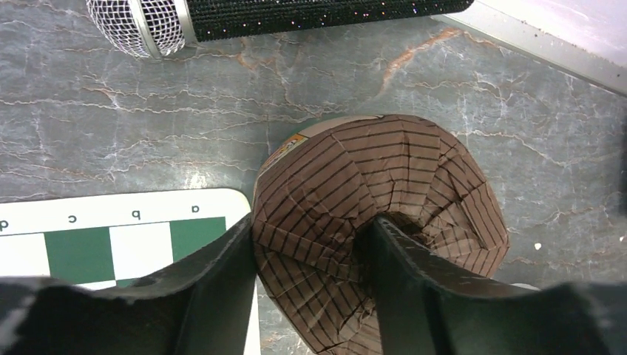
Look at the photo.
> Please report the distance between the lens and point (308, 174). Reply in plain English.
The range from the camera to point (308, 174) is 4.7 inches.
> Who's closer to the camera, the green-wrapped roll at (384, 170) or point (214, 94)? Reply in plain English.
Measured from the camera, the closer of the green-wrapped roll at (384, 170) and point (214, 94) is the green-wrapped roll at (384, 170).
> Estimate the true distance between point (339, 276) and point (342, 285). Reply in plain English.
Point (339, 276) and point (342, 285) are 0.2 inches apart.
> Distance between the checker mat at (111, 229) and point (140, 226) please
Reply in plain English.
The 3D distance between the checker mat at (111, 229) and point (140, 226) comes to 0.7 inches.
